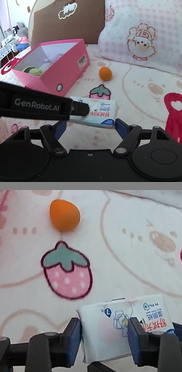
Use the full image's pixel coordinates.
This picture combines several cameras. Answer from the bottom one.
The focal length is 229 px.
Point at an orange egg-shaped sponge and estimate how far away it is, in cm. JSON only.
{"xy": [65, 215], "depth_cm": 29.6}
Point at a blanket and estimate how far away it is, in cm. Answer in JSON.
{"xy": [131, 271], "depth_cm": 31.4}
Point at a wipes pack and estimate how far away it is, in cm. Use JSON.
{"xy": [97, 326], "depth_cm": 15.4}
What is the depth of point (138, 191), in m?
0.39
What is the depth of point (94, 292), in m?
0.28
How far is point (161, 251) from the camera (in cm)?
34.9
